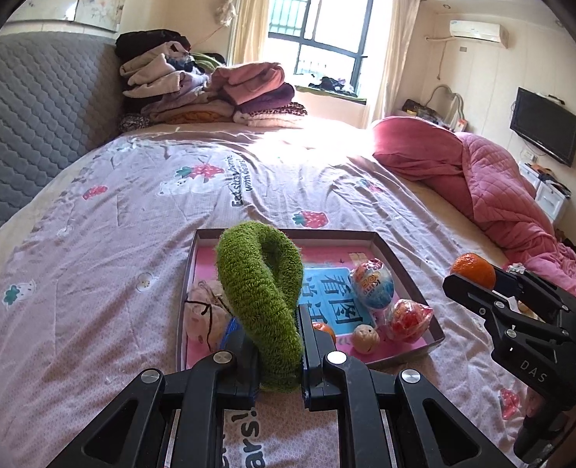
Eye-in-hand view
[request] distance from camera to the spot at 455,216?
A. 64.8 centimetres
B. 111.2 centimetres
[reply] A
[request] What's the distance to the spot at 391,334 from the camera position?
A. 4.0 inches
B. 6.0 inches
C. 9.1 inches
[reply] C
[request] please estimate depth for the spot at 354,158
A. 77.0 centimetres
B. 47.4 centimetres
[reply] A
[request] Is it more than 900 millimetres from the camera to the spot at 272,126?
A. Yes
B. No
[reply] A
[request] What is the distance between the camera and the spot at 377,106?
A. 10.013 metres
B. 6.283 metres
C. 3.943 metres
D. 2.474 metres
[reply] D
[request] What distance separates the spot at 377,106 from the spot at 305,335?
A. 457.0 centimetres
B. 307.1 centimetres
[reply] B
